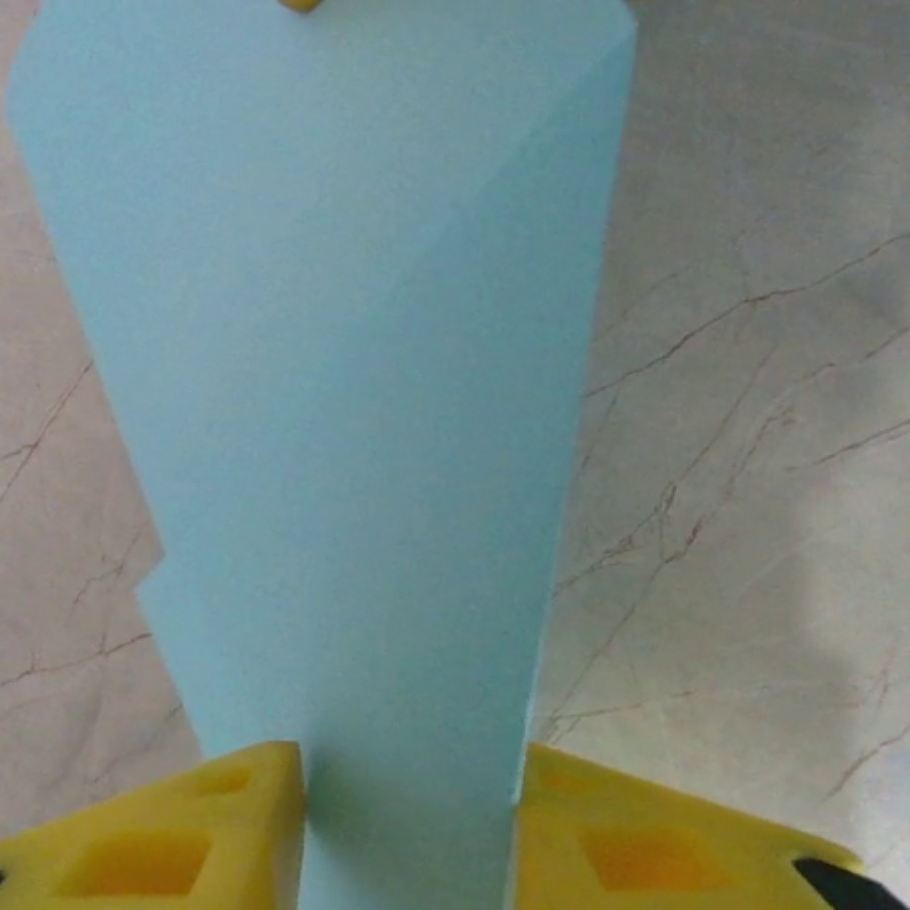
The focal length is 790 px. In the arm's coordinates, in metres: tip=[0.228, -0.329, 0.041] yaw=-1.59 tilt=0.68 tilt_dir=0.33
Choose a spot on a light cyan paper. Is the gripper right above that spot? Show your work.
Light cyan paper: at (327, 220)
Spot straight below the gripper: (424, 761)
Error right in the picture ≈ -0.015 m
Error up in the picture ≈ 0.083 m
Picture right, in the arm's axes = (cos(yaw), sin(yaw)) = (cos(-1.59), sin(-1.59)) = (-0.019, -1.000)
Picture up, in the arm's axes = (-sin(yaw), cos(yaw)) = (1.000, -0.019)
Move = error right * picture right + error up * picture up = -0.015 * (-0.019, -1.000) + 0.083 * (1.000, -0.019) = (0.083, 0.013) m
New position = tip + move = (0.228, -0.329) + (0.083, 0.013) = (0.311, -0.316) m
Distance to move = sqrt(0.083^2 + 0.013^2) = 0.084 m
Lined up (within 0.02 m)? 0.084 >= 0.02, so no
